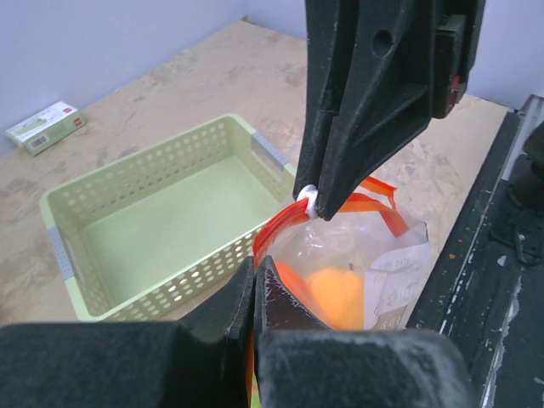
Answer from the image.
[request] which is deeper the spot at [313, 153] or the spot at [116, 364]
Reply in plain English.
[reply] In terms of distance to the camera, between the spot at [313, 153] and the spot at [116, 364] the larger belongs to the spot at [313, 153].
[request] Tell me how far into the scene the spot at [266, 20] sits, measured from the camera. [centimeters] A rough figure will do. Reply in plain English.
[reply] The spot at [266, 20] lies at roughly 90 centimeters from the camera.
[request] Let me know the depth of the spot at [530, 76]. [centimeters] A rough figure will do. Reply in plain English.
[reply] The spot at [530, 76] is at a depth of 63 centimeters.
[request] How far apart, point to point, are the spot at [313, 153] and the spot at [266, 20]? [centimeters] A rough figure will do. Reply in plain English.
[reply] Taking depth into account, the spot at [313, 153] and the spot at [266, 20] are 89 centimeters apart.
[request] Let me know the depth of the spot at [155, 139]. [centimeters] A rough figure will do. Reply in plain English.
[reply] Relative to the camera, the spot at [155, 139] sits at a depth of 60 centimeters.
